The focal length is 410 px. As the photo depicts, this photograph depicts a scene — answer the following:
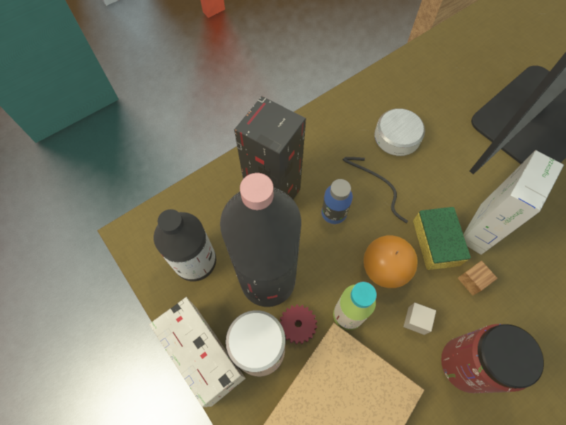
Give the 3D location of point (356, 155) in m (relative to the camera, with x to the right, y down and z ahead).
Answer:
(0.134, -0.104, 0.753)

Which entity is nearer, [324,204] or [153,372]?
[324,204]

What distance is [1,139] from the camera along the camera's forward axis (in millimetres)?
1750

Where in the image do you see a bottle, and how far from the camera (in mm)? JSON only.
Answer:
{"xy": [355, 306], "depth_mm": 521}

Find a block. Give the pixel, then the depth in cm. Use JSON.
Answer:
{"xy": [419, 319], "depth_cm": 60.0}

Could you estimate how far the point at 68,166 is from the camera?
169.3cm

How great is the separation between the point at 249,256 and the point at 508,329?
32.6 cm

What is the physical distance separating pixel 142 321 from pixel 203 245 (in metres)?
1.001

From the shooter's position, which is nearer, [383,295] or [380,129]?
[383,295]

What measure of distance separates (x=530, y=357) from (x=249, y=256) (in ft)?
1.151

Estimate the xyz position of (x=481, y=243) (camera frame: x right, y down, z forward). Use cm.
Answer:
(31.2, 4.8, 64.9)

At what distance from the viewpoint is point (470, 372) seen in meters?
0.514

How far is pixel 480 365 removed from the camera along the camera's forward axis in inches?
19.40

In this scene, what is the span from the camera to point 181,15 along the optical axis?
6.747ft

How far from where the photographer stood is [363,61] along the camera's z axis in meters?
1.929

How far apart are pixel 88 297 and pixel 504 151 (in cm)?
137.4

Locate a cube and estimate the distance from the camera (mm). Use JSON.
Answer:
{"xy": [477, 278], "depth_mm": 624}

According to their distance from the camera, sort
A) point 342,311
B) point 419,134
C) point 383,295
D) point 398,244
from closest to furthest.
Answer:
point 342,311, point 398,244, point 383,295, point 419,134

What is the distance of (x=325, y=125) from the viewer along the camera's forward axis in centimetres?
78.1

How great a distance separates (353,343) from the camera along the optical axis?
58.7cm
